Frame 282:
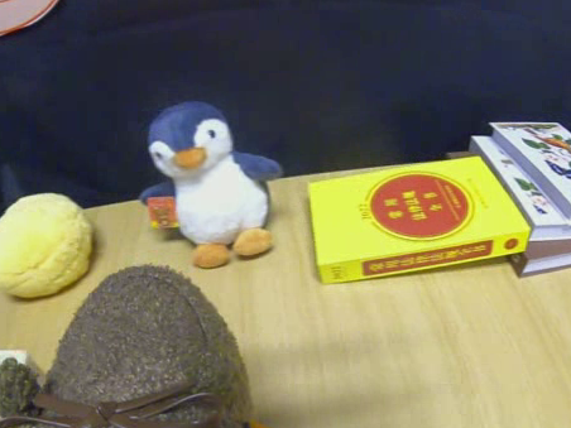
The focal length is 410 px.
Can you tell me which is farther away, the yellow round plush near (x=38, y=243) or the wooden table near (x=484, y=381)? My answer is the yellow round plush.
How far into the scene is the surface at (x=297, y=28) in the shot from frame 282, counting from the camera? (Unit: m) Around 0.590 meters.
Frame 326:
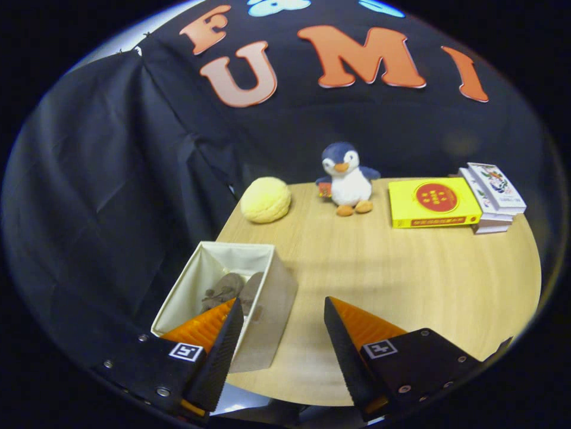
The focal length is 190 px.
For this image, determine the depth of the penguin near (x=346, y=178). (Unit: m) Around 0.518 meters.
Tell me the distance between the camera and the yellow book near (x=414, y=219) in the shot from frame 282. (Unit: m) It's about 0.509 meters away.
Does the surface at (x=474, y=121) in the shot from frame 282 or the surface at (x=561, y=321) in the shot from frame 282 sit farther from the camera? the surface at (x=474, y=121) in the shot from frame 282
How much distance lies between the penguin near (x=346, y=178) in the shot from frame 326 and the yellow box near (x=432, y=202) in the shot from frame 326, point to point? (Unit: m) It comes to 0.264 meters.
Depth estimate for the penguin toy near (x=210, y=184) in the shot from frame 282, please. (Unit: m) Roughly 0.508 meters from the viewpoint.
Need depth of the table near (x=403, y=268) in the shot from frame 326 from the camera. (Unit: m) Looks like 0.381 meters.
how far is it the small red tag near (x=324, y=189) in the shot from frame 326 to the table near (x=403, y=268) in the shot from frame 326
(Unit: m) Approximately 0.339 meters.
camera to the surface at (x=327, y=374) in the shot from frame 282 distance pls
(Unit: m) Estimated at 0.397 meters.
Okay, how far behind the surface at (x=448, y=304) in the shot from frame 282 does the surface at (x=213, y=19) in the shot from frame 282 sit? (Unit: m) Just about 0.119 meters.
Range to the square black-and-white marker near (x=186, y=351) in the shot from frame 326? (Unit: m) Estimated at 0.059 meters.
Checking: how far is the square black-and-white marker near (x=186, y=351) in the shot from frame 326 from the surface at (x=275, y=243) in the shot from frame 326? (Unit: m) I'd say 0.500 meters.
